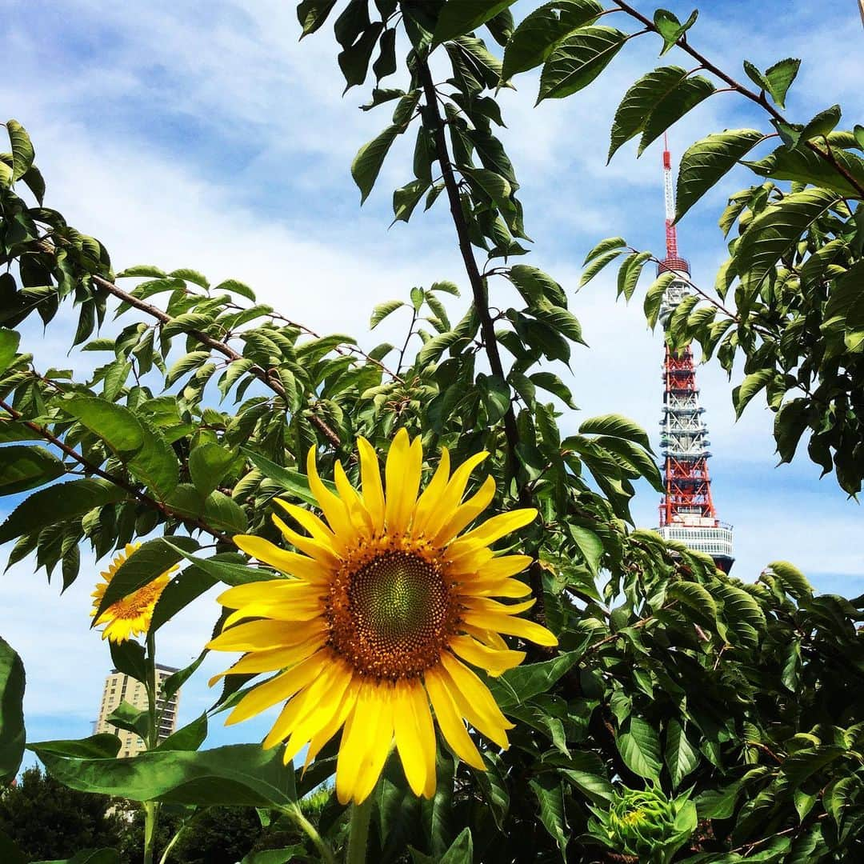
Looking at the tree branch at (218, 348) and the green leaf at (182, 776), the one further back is the tree branch.
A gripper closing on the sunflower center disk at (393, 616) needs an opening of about 0.08 m.
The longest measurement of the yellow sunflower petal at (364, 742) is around 0.07 m.
